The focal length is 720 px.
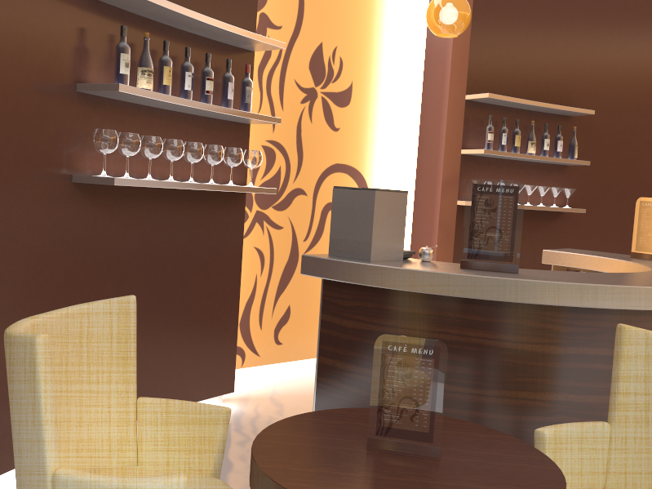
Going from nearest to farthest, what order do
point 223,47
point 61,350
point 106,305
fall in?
point 61,350 → point 106,305 → point 223,47

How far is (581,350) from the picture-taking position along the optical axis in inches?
122

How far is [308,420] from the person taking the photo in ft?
7.58

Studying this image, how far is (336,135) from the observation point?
6.06 m

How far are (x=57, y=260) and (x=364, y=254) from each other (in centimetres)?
142

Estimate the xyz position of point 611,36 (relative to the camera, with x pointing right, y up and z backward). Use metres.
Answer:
(2.63, 1.92, -6.71)

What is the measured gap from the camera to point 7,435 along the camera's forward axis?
3.12 meters

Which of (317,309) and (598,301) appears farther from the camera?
(317,309)

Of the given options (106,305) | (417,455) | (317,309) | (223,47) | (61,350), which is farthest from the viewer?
(317,309)

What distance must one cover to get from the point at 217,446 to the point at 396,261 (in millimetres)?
1413

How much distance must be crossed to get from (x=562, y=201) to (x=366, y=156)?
1.87m

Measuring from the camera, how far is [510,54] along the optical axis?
20.3 feet

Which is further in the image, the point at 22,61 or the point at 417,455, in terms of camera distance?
the point at 22,61

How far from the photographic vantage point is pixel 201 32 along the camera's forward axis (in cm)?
397

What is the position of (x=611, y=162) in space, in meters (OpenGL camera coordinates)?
(2.68, 0.77, -6.84)

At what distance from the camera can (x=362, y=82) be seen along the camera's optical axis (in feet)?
20.4

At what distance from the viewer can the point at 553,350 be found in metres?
3.10

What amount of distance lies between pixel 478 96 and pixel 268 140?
1742mm

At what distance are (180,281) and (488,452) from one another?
7.92 ft

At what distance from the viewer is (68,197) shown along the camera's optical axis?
3332 millimetres

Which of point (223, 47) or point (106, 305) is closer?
point (106, 305)

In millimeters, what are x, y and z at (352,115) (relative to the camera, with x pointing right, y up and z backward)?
(222, 1099, -6161)

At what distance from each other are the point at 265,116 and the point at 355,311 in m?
1.45
